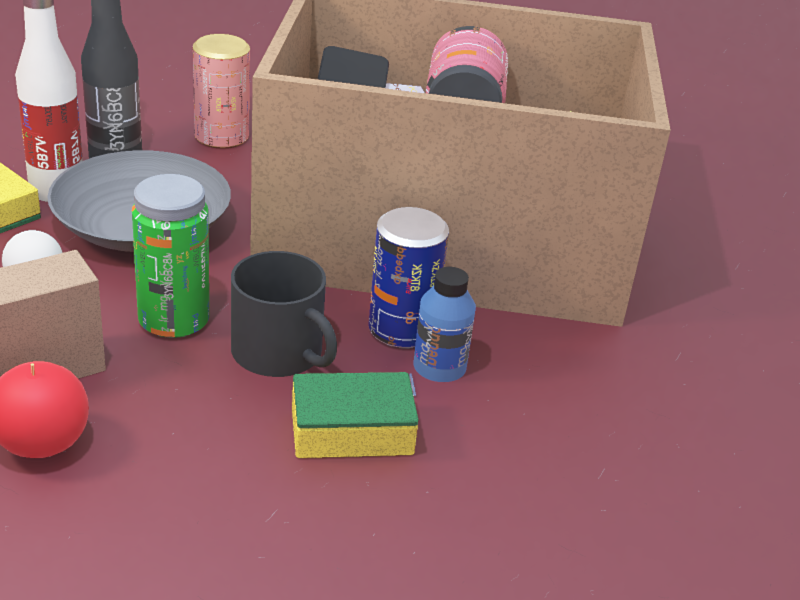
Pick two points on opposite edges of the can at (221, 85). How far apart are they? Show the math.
True span ~ 13.3 cm
Endpoints: (221, 34), (221, 148)
Span in the image = 148 - 34 = 114 px
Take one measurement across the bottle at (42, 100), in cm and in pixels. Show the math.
True span ~ 5.8 cm
Endpoints: (19, 102), (77, 97)
Span in the image = sqrt((77 - 19)**2 + (102 - 97)**2) = 58 px
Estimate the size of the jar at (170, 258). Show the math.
True span ~ 15.2 cm
Endpoints: (169, 174), (171, 337)
Span in the image = sqrt((171 - 169)**2 + (337 - 174)**2) = 163 px
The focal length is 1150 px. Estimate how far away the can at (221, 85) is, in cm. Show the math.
Depth = focal length * true span / span in the image = 1150 * 13.3 / 114 = 134.2 cm
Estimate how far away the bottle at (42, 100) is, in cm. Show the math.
Depth = focal length * true span / span in the image = 1150 * 5.8 / 58 = 115.0 cm
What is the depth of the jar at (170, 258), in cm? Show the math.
Depth = focal length * true span / span in the image = 1150 * 15.2 / 163 = 107.2 cm
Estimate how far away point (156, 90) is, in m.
1.498
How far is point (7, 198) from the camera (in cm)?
118.3
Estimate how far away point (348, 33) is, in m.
1.272
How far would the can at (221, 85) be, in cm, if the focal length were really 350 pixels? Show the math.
Depth = focal length * true span / span in the image = 350 * 13.3 / 114 = 40.8 cm
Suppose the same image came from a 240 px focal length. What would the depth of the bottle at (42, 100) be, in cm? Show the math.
Depth = focal length * true span / span in the image = 240 * 5.8 / 58 = 24.0 cm
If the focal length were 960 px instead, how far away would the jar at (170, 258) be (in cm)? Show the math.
Depth = focal length * true span / span in the image = 960 * 15.2 / 163 = 89.5 cm
